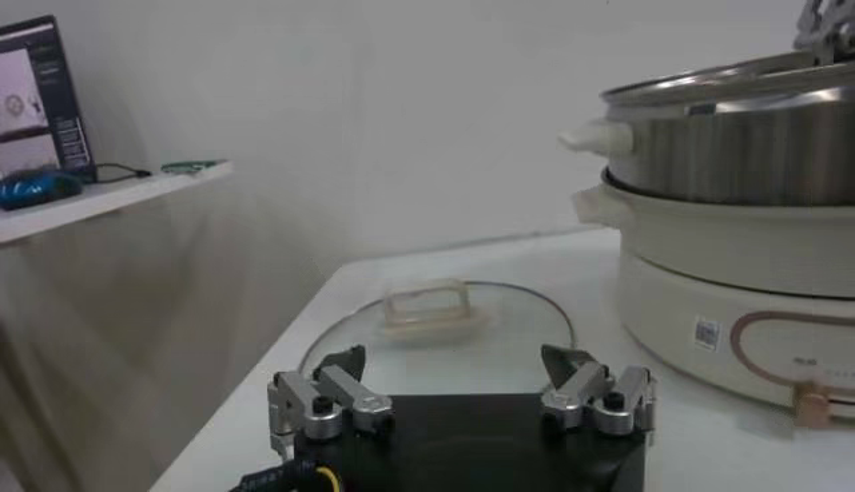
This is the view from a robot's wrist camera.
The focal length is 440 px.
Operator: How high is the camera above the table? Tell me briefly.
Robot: The camera is 242mm above the table.
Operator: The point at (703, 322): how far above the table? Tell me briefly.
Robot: Measured up from the table, the point at (703, 322) is at 60mm.
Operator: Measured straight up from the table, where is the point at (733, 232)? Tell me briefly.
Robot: Measured up from the table, the point at (733, 232) is at 129mm.
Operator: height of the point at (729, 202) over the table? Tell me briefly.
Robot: Measured up from the table, the point at (729, 202) is at 150mm.
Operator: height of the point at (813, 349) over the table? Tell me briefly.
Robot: The point at (813, 349) is 58mm above the table.
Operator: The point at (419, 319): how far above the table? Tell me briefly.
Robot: The point at (419, 319) is 31mm above the table.
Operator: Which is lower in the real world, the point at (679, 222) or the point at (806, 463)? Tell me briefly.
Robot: The one that's lower is the point at (806, 463).
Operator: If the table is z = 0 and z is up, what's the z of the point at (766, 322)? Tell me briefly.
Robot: Measured up from the table, the point at (766, 322) is at 71mm.
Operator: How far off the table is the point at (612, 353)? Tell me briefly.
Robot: Measured up from the table, the point at (612, 353) is at 0mm.
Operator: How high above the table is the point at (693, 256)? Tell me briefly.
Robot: Relative to the table, the height of the point at (693, 256) is 108mm.
